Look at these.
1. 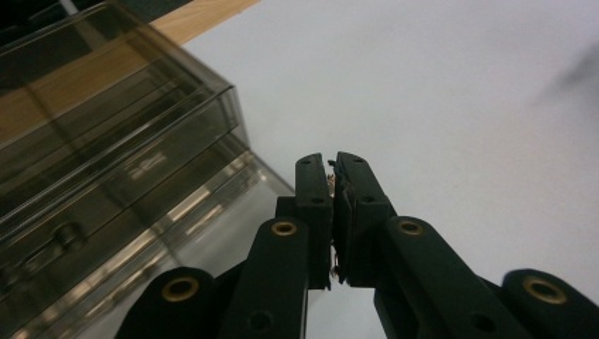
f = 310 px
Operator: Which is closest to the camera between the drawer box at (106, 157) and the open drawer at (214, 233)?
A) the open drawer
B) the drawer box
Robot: B
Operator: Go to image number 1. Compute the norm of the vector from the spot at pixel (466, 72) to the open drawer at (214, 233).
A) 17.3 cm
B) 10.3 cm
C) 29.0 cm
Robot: C
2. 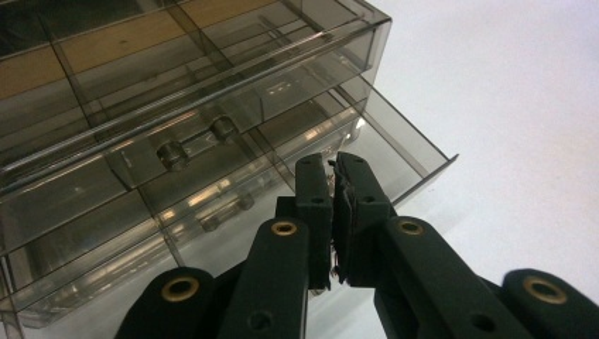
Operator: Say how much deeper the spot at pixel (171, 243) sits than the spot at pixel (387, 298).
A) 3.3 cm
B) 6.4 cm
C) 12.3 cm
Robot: C
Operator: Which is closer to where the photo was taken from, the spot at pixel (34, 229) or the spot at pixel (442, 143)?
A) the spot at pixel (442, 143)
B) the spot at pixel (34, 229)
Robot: B
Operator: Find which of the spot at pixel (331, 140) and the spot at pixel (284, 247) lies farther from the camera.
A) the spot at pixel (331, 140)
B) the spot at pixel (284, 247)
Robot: A
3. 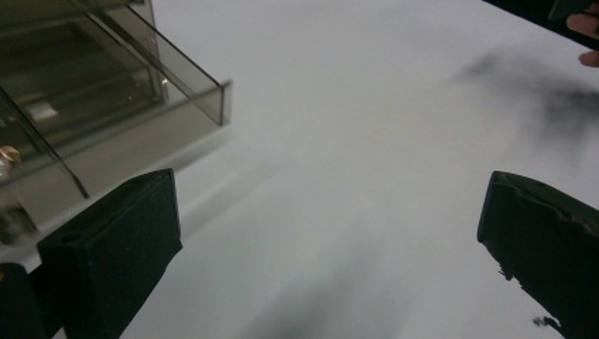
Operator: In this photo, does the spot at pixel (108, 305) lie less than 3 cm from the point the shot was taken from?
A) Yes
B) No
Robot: B
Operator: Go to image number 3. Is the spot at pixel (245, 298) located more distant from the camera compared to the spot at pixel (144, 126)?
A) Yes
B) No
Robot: A
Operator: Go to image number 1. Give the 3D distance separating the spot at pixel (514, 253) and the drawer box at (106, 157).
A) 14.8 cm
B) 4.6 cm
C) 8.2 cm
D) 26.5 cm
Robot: D
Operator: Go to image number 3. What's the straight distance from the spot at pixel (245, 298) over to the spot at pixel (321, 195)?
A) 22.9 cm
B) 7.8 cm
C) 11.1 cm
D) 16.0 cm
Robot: B
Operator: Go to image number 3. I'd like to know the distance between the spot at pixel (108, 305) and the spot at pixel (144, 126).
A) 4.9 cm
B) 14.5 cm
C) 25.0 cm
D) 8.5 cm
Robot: D
